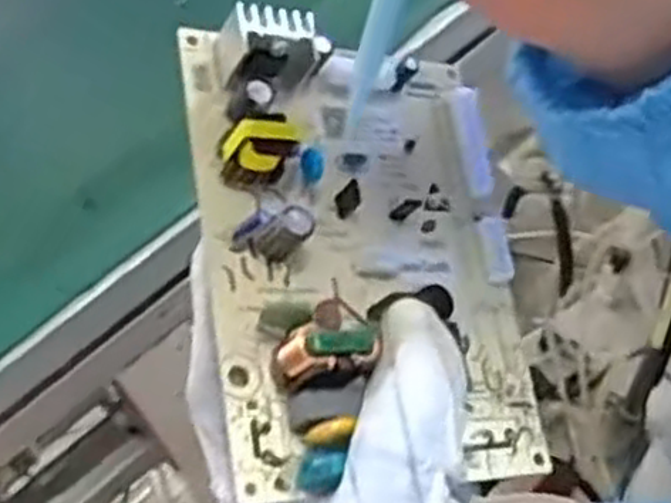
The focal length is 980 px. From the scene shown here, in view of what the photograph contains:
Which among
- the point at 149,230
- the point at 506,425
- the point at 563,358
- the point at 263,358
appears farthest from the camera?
the point at 563,358

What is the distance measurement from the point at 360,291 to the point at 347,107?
62 millimetres

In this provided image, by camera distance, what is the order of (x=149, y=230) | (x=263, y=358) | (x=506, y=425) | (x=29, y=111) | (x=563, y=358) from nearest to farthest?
(x=263, y=358)
(x=506, y=425)
(x=149, y=230)
(x=29, y=111)
(x=563, y=358)

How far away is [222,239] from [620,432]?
82.8cm

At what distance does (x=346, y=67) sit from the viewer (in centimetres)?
30.9

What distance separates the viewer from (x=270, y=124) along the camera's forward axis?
26.5cm

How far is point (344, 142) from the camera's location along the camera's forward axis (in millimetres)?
301

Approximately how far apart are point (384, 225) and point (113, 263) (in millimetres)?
150

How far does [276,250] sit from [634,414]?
815 millimetres

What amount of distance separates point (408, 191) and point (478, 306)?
42 millimetres

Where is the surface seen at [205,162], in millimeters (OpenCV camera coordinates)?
(-37, -25, 277)

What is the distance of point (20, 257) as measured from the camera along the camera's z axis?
409 millimetres

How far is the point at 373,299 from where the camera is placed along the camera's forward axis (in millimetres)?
283

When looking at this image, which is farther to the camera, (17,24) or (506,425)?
(17,24)

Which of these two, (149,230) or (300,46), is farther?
(149,230)

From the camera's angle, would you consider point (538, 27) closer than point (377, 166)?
Yes

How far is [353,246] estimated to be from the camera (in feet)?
0.941

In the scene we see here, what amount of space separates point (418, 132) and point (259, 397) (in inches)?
4.22

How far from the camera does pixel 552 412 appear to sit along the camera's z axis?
1056 mm

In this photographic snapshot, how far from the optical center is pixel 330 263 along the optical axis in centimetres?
28.1

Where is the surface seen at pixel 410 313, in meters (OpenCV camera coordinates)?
(0.020, 0.016, 0.255)

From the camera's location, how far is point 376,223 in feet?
0.967

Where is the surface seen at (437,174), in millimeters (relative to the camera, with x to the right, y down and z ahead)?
(33, -25, 312)
